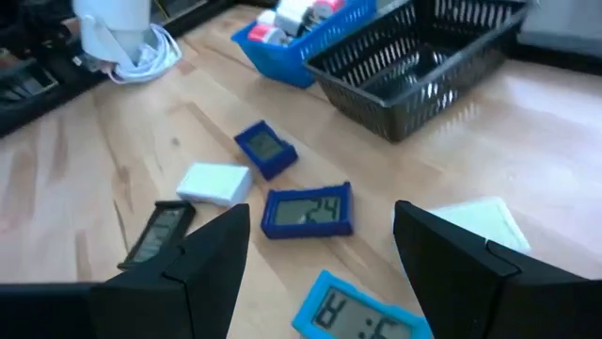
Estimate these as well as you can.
Input: Distance of the black digital clock seen at column 172, row 217 from the lens (cm)?
Output: 25.1
Input: The black digital clock seen at column 172, row 217 is on the left or the right of the end effector?
Output: left
Input: Gripper-to-small blue-framed digital clock seen at column 341, row 314 alignment offset, please. I need it in cm. Positive means right and up.
Output: 1.1, -7.2
Input: What distance is the blue bin seen at column 278, row 60 from the robot's fingertips (cm)?
Output: 25.6
Input: Vertically, in the gripper's view, how far is the black bin seen at column 396, row 72 from the jaws' center line (cm)? Positive means up.
Output: 3.8
Input: So is the black bin seen at column 396, row 72 left of the fingers, or right of them?
Output: right
